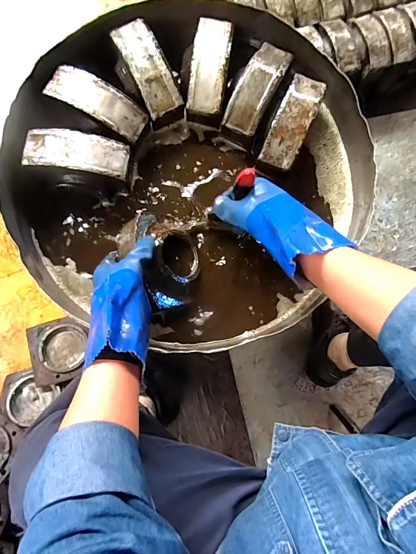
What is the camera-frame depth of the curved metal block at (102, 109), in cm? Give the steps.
Edge pixels: (53, 75), (145, 127)
Real size across the view ≈ 17.3 cm
Apparent size = √((145 - 53)² + (127 - 75)²) = 106 px
Focal length ≈ 320 px
Distance from the camera = focal length × real size / apparent size = 320 × 17.3 / 106 = 52.2 cm
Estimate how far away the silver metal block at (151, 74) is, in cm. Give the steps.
Edge pixels: (127, 24), (175, 122)
Real size across the view ≈ 18.6 cm
Apparent size = √((175 - 127)² + (122 - 24)²) = 109 px
Distance from the camera = focal length × real size / apparent size = 320 × 18.6 / 109 = 54.6 cm
